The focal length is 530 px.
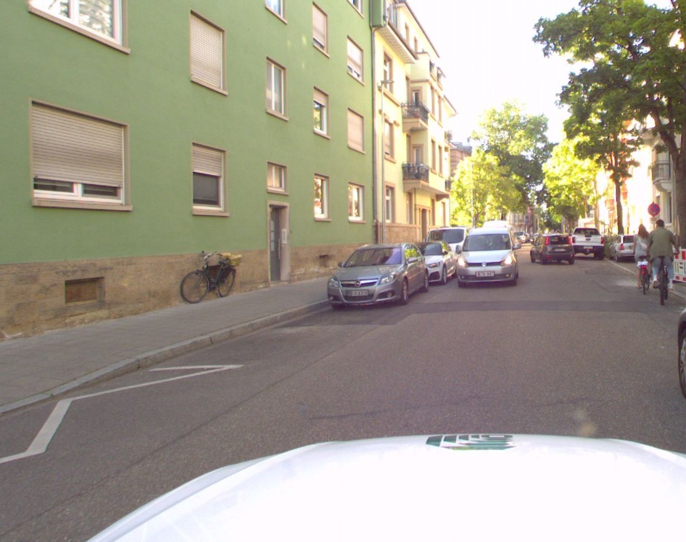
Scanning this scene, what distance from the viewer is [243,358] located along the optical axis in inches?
304

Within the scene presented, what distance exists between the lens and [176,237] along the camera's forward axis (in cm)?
1243

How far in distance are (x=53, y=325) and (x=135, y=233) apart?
229cm

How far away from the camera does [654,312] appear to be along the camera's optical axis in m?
9.00

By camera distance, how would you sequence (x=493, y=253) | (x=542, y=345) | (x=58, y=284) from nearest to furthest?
(x=542, y=345) < (x=58, y=284) < (x=493, y=253)

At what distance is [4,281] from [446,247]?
1227 centimetres

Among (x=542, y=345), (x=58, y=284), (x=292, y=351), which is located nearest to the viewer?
(x=542, y=345)

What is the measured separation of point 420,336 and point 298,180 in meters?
10.4

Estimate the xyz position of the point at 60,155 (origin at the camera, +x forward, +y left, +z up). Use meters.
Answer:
(9.96, 4.49, 1.94)

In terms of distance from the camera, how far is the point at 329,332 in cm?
916

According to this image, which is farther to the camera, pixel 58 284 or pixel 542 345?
pixel 58 284

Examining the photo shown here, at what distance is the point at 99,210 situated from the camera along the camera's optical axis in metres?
10.5

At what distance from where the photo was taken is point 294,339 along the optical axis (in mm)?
8902

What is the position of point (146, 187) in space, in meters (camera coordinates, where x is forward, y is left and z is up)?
(11.61, 3.72, 1.67)

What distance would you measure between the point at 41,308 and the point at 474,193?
52.8m

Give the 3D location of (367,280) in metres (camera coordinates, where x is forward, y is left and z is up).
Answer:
(11.85, -0.63, -0.20)

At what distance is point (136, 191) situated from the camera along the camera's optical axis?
11.3 m

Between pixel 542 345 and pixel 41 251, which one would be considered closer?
pixel 542 345

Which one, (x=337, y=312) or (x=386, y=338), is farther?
(x=337, y=312)

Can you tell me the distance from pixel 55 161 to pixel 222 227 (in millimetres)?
4451

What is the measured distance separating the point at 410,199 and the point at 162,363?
24.4 meters

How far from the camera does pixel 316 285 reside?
1671cm

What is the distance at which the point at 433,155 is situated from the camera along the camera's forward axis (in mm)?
32195
